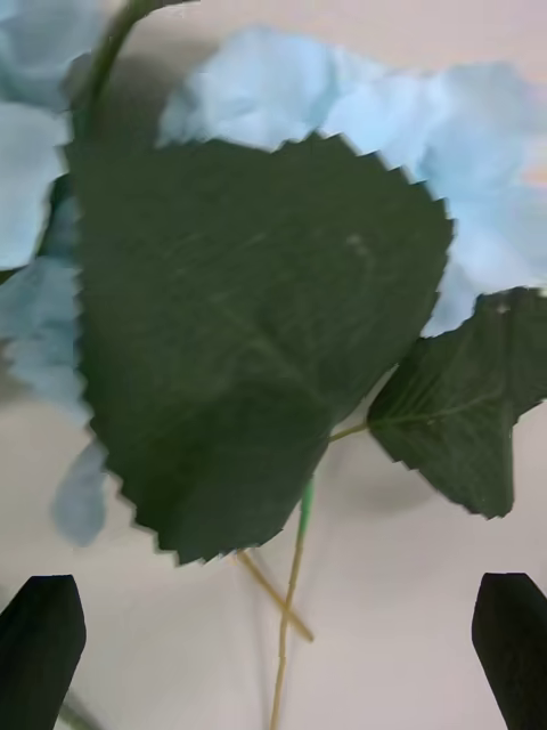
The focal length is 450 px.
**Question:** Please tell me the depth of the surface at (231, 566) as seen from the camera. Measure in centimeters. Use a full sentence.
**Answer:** The surface at (231, 566) is at a depth of 19.6 cm.

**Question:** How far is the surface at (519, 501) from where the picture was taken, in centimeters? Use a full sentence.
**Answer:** The distance between the lens and the surface at (519, 501) is 19.6 cm.

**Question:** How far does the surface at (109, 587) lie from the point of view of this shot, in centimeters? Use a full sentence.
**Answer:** The distance between the lens and the surface at (109, 587) is 19.5 cm.

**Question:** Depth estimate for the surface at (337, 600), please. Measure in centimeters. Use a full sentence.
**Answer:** The surface at (337, 600) has a depth from the camera of 20.5 cm.

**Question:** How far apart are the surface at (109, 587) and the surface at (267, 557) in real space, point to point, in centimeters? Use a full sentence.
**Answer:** In the real scene, the surface at (109, 587) and the surface at (267, 557) are separated by 7.0 cm, point to point.

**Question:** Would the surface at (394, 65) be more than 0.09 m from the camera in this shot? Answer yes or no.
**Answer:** yes

